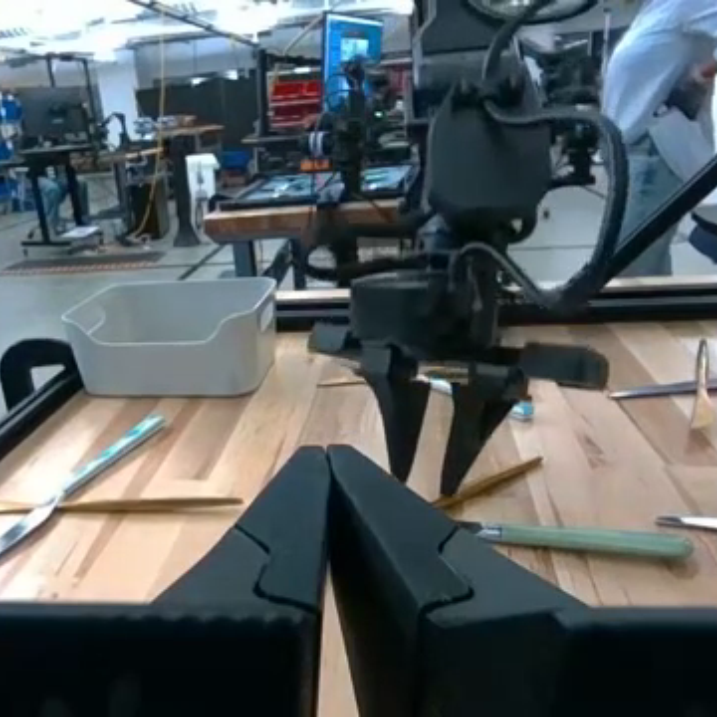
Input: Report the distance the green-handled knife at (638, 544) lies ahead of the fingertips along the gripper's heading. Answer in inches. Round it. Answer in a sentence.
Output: Moving straight along its axis, the tool tip reaches the level of the green-handled knife at (638, 544) after 8 in.
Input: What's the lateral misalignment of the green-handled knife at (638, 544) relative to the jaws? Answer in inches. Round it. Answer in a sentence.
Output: In the left-right direction, the green-handled knife at (638, 544) is displaced from the claw by 7 in to the right.
